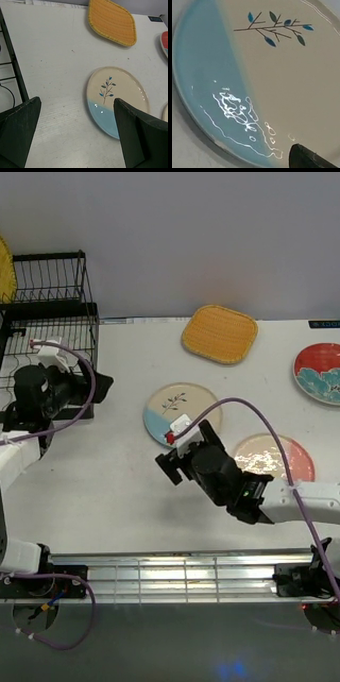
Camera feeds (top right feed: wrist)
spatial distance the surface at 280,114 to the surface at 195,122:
7.9cm
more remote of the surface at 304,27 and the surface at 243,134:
the surface at 304,27
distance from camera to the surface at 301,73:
32.2cm
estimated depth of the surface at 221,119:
26.7cm
